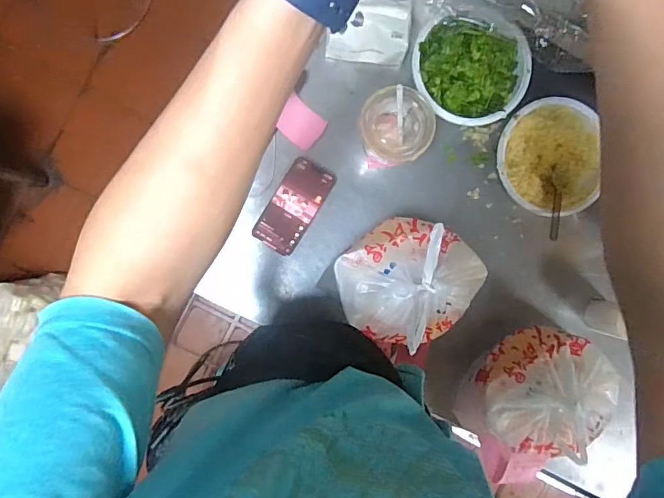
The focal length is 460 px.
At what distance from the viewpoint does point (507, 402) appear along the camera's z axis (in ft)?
2.017

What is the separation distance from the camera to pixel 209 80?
248 millimetres

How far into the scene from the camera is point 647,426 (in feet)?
0.861

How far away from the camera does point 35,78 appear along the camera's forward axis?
155.0 centimetres

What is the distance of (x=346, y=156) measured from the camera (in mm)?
731

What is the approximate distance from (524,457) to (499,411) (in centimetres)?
8.5

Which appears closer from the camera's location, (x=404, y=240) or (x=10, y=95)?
(x=404, y=240)

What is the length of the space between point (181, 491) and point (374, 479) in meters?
0.136

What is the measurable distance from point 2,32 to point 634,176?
181.5 centimetres

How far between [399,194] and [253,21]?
522mm

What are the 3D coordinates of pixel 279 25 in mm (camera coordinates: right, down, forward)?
(-26, -114, 238)

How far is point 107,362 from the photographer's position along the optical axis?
10.01 inches

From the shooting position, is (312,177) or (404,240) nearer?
(404,240)

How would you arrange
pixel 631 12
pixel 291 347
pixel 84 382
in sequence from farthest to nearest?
pixel 291 347 > pixel 84 382 > pixel 631 12

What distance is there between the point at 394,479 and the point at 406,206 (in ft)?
1.568

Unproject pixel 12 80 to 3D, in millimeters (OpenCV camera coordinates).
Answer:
(-1032, -543, 1537)

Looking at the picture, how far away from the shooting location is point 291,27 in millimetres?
241

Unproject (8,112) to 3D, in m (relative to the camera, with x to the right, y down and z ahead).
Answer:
(-1.066, -0.451, 1.570)

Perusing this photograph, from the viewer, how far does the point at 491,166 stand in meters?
0.716

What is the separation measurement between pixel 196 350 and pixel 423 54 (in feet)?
4.000

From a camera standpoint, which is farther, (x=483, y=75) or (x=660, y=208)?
(x=483, y=75)

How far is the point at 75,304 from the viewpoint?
10.61 inches

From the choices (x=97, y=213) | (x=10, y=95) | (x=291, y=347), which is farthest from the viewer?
(x=10, y=95)
